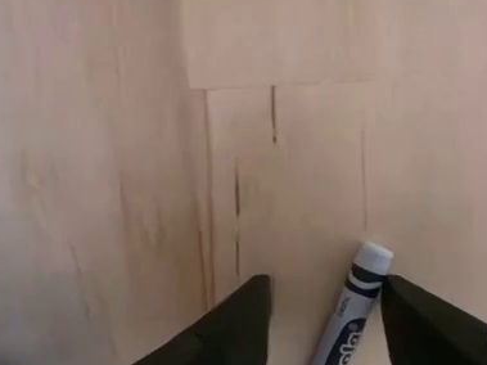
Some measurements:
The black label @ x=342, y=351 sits 1.6 cm from the gripper's fingertips.
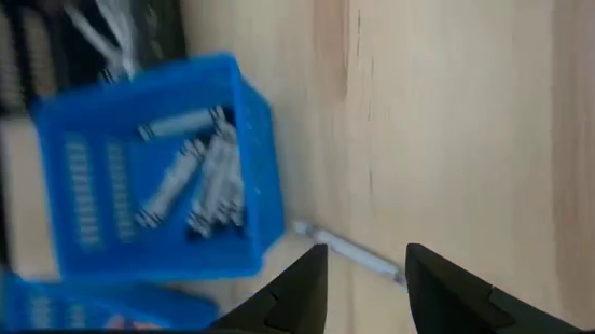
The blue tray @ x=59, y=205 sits 22.1 cm from the gripper's fingertips.
